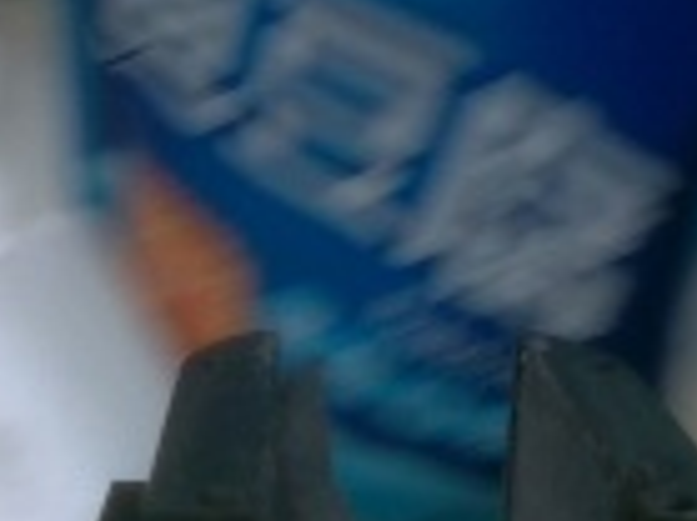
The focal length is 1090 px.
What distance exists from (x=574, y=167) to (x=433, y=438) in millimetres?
67

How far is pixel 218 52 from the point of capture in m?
0.236

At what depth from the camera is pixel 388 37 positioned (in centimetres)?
21.1

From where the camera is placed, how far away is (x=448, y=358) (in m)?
0.223

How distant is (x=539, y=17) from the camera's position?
0.636ft

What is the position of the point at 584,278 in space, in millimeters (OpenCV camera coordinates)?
(43, 4, 203)

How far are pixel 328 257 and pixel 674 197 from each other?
75 mm

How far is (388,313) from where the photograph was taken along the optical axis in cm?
22.8

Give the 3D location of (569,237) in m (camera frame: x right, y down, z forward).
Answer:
(0.040, -0.004, 0.202)

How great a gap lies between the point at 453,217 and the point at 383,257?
0.75 inches

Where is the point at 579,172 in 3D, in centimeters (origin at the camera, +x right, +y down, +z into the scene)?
(4.1, -1.5, 19.7)

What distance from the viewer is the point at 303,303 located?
0.240m

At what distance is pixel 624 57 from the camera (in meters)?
0.187

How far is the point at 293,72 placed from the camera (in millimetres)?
225

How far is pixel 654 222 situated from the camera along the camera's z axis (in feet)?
0.633
